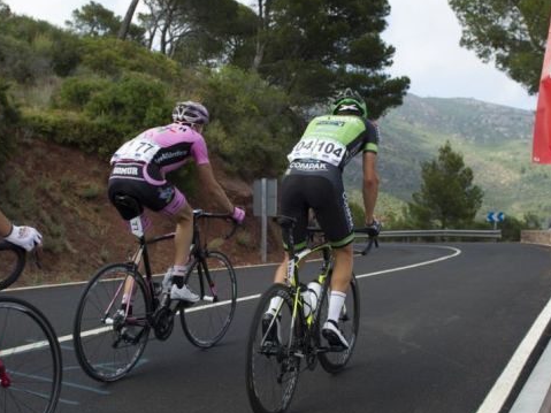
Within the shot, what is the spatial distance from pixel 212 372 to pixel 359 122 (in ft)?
7.41

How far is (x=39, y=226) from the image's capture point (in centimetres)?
1155

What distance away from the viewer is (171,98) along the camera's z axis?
17.3 meters

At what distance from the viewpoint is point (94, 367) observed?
15.1 ft

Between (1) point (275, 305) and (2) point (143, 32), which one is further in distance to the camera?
(2) point (143, 32)

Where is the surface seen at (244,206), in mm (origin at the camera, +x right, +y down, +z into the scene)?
(-916, -2, 18292)

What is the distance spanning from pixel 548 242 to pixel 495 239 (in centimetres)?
738

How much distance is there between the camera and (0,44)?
18949 millimetres

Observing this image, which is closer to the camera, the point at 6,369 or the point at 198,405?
the point at 6,369

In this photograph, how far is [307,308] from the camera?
426 centimetres

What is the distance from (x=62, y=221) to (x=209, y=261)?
24.4ft

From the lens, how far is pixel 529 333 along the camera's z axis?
263 inches

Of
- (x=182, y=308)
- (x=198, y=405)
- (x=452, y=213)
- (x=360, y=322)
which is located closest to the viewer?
(x=198, y=405)

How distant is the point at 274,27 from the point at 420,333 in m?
25.1

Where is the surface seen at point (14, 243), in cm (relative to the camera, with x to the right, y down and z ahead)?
(-119, 17, 280)

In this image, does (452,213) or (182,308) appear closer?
(182,308)

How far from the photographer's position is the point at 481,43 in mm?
28880

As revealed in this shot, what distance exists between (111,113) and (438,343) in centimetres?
1109

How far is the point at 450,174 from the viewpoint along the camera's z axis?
52.9 metres

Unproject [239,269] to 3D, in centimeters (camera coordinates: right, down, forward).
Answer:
(-73, 128, 1266)

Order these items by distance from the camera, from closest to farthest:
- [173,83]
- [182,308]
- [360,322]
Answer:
[182,308] → [360,322] → [173,83]

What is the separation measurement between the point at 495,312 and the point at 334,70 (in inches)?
895

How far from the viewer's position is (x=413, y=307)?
812 cm
